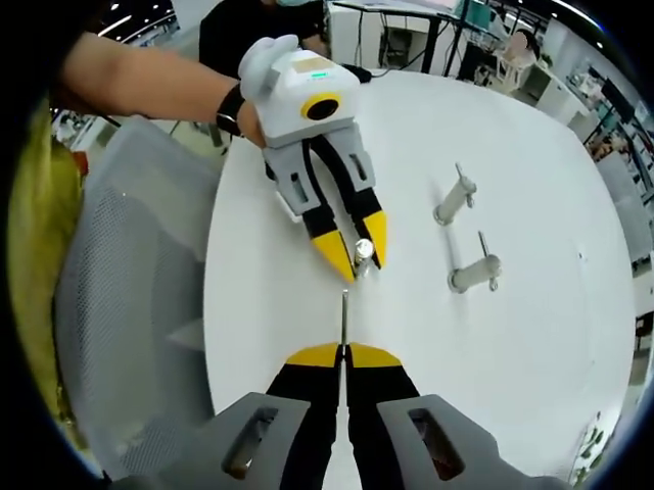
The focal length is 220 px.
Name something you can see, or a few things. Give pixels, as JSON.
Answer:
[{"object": "cotter pin", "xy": [344, 310]}]

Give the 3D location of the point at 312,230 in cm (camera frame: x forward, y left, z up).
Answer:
(16.8, 2.0, 1.5)

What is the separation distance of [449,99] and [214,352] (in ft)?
1.844

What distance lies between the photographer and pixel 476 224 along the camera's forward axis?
222 millimetres

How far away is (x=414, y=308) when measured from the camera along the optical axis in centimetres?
19.3

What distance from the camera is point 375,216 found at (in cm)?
17.6

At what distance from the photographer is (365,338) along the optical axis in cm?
18.5

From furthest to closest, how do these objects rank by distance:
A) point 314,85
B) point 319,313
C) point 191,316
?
point 191,316 > point 319,313 > point 314,85

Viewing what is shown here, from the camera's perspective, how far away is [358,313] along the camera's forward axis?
0.633 ft

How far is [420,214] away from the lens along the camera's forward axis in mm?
227

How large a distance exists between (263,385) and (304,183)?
18.9cm

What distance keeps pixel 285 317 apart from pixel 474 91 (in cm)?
62.0

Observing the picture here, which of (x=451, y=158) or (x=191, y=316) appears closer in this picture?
(x=191, y=316)

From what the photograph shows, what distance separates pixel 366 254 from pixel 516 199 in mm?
273

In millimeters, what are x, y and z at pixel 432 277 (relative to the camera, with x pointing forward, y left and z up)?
(203, -95, -29)

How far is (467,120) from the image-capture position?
0.294 meters

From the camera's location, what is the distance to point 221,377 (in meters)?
0.170

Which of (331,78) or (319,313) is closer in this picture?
(331,78)
